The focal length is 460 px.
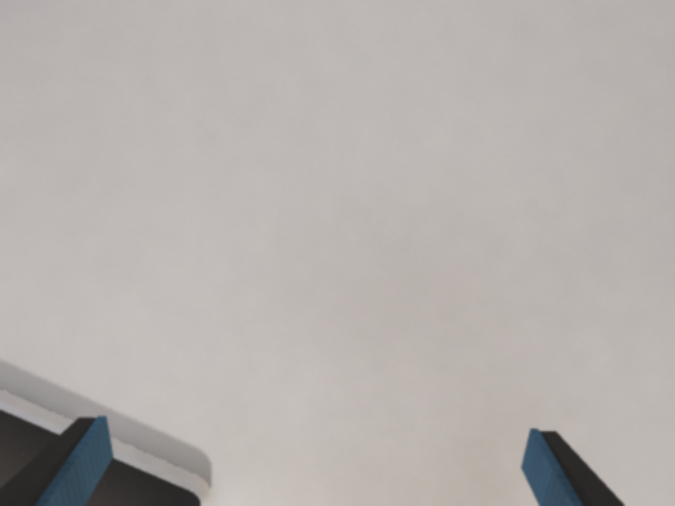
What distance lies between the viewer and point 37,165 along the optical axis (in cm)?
14.9

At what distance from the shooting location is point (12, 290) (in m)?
0.17

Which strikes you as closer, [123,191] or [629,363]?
[123,191]

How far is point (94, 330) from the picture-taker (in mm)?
171

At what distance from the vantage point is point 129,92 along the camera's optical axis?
141 mm

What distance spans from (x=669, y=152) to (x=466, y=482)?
15.1cm

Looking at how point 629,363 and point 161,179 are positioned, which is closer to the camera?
point 161,179

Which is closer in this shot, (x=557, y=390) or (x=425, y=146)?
(x=425, y=146)

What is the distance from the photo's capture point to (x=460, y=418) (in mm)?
186

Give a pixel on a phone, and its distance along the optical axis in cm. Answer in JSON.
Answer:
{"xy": [121, 477], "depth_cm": 18.6}

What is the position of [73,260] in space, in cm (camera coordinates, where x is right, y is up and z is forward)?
(-9.3, -0.3, 16.1)

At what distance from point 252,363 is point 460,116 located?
116 mm

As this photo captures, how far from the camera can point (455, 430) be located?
0.617 feet

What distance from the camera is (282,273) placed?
0.534 ft

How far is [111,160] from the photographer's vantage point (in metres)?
0.15

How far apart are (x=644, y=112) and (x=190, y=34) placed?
14.1 centimetres

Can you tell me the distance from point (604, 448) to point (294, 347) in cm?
13.7

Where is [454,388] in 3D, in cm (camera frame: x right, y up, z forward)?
(4.6, -5.3, 18.0)
